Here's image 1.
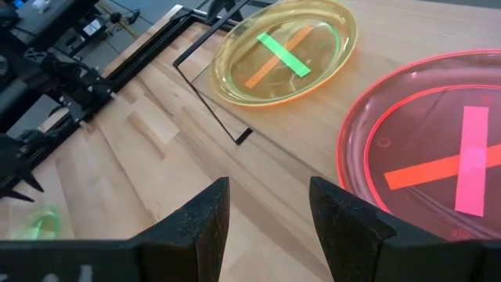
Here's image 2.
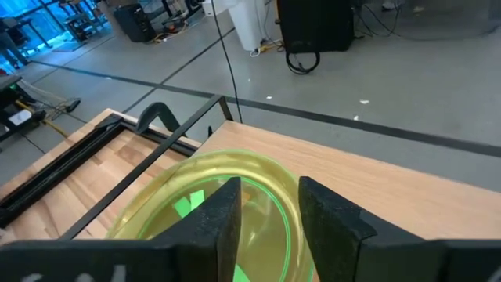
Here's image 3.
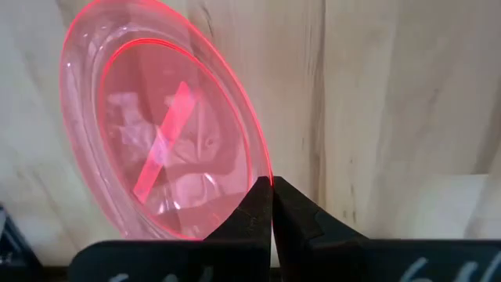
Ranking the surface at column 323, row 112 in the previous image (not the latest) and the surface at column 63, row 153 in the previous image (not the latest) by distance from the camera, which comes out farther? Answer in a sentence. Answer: From the camera's viewpoint, the farther of the surface at column 323, row 112 in the previous image (not the latest) and the surface at column 63, row 153 in the previous image (not the latest) is the surface at column 323, row 112 in the previous image (not the latest).
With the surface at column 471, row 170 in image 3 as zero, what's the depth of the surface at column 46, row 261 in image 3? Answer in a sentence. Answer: The surface at column 46, row 261 in image 3 sits deeper in the scene than the surface at column 471, row 170 in image 3, by 94 mm.
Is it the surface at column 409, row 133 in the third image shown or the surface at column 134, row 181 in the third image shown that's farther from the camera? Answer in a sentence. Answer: Of the surface at column 409, row 133 in the third image shown and the surface at column 134, row 181 in the third image shown, the more remote from the camera is the surface at column 134, row 181 in the third image shown.
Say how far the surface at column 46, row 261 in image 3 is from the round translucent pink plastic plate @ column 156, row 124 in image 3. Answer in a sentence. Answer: The direct distance between the surface at column 46, row 261 in image 3 and the round translucent pink plastic plate @ column 156, row 124 in image 3 works out to 245 mm.
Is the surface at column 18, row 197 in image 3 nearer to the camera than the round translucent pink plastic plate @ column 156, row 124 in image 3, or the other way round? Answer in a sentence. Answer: In the depth comparison of the round translucent pink plastic plate @ column 156, row 124 in image 3 and the surface at column 18, row 197 in image 3, the closer one is the round translucent pink plastic plate @ column 156, row 124 in image 3.
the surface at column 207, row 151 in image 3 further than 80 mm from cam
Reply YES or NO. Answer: YES
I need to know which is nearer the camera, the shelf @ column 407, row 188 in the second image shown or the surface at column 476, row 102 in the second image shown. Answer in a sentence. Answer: Between the shelf @ column 407, row 188 in the second image shown and the surface at column 476, row 102 in the second image shown, the one closer to the camera is the shelf @ column 407, row 188 in the second image shown.
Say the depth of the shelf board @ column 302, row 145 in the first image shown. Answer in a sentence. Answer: The distance from the camera to the shelf board @ column 302, row 145 in the first image shown is 206 mm.
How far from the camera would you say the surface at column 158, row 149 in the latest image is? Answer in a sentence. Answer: The range from the camera to the surface at column 158, row 149 in the latest image is 209 mm.
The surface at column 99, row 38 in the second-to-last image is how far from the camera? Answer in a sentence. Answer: The z-distance from the camera to the surface at column 99, row 38 in the second-to-last image is 5497 mm.
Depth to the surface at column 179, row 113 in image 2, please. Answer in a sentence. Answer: The distance from the camera to the surface at column 179, row 113 in image 2 is 2396 mm.
